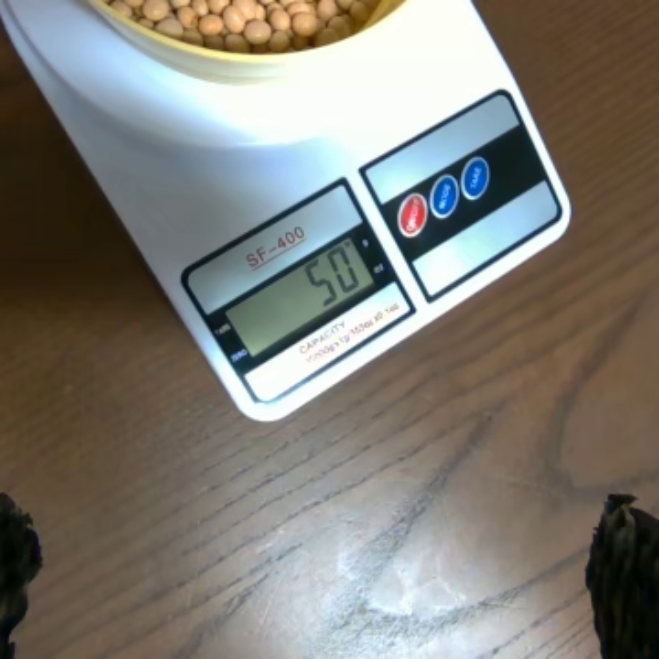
Prompt: How far the fingers are from the white scale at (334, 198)? Roughly is fine. Answer in a sentence.
Response: The separation between the fingertips and the white scale measures 14 cm.

